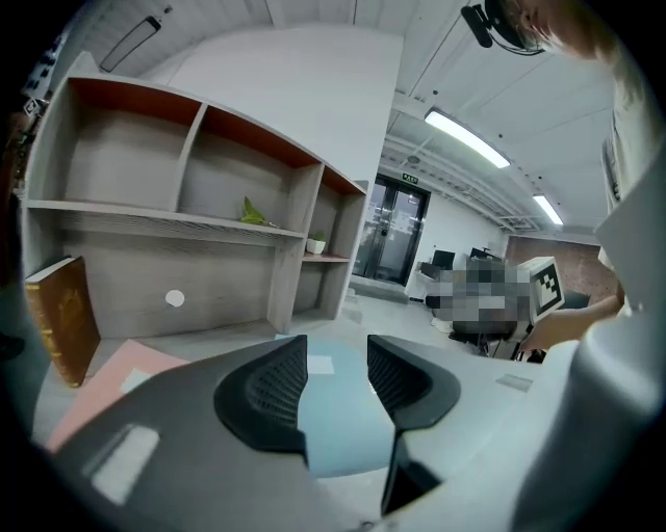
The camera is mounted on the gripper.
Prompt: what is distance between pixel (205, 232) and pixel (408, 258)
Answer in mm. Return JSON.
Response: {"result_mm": 3931}

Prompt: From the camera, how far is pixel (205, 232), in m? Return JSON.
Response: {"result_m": 0.319}

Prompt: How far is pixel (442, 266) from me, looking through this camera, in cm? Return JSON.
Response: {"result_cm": 277.6}

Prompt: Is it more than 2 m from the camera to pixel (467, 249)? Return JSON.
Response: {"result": true}

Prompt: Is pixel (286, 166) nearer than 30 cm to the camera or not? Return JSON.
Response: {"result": false}

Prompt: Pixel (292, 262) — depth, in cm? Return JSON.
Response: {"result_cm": 44.8}

